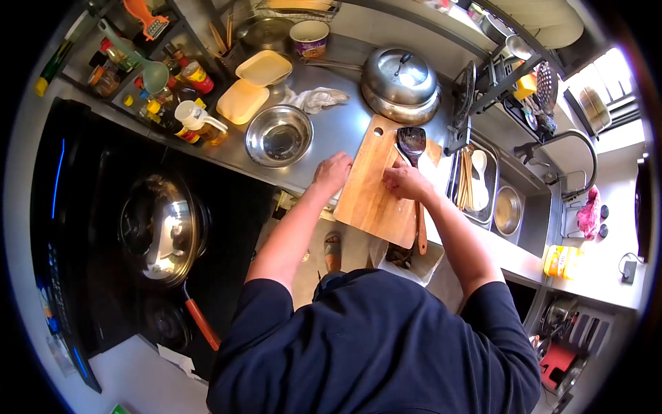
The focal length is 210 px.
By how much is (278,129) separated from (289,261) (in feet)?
1.363

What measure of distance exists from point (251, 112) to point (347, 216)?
426 mm

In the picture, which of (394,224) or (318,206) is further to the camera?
(394,224)

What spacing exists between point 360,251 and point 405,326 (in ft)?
3.447

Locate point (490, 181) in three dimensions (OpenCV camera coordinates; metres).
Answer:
(0.623, -0.105, 0.631)

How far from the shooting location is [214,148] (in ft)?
2.147

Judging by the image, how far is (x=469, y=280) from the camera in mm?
317

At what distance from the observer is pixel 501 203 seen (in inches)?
31.09

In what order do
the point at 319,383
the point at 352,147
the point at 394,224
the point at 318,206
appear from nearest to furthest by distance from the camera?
the point at 319,383 → the point at 318,206 → the point at 394,224 → the point at 352,147

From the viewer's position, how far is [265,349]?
0.651 ft

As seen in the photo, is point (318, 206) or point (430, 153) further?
point (430, 153)

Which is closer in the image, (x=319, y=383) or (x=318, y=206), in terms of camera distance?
(x=319, y=383)

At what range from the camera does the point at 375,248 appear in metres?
0.720

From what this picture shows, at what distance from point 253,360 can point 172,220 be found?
425 mm

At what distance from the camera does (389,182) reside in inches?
22.13

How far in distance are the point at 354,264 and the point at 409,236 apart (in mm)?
744

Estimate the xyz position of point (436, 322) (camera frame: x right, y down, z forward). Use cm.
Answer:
(15.5, 16.1, 24.1)

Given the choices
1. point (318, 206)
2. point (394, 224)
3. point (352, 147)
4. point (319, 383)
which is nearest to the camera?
point (319, 383)

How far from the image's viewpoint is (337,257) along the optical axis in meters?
1.334

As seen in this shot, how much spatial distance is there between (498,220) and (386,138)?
744 mm

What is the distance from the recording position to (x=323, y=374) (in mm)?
175

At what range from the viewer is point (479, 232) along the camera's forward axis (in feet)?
1.904

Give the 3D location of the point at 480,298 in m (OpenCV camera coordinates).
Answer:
(0.250, 0.145, 0.258)
